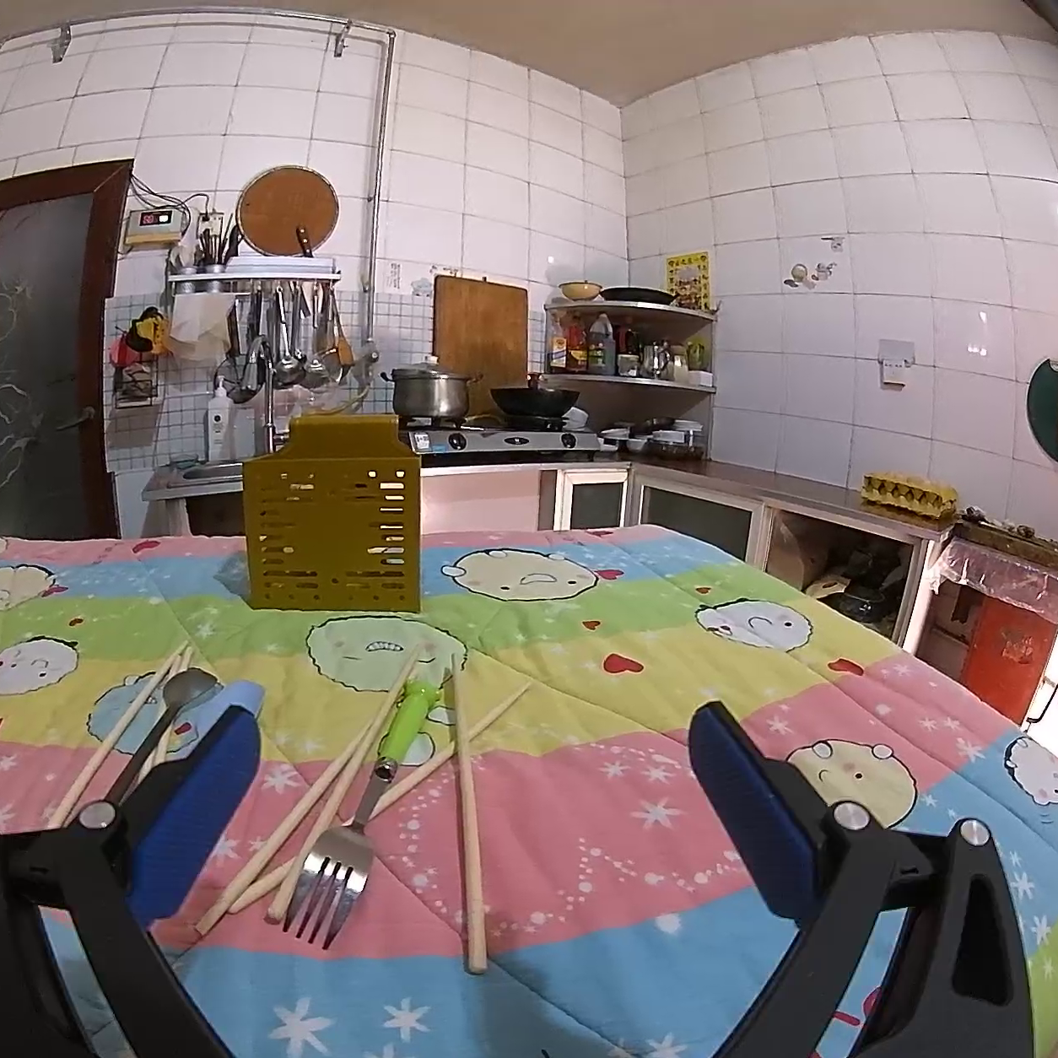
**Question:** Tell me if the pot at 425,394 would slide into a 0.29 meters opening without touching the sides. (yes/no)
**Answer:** yes

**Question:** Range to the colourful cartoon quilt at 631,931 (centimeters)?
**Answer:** 14.5 centimeters

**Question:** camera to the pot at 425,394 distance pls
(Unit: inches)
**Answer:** 60.1 inches

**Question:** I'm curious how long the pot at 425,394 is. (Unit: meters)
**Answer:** 0.234 meters

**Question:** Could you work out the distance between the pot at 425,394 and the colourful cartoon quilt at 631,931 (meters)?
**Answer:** 1.528 meters

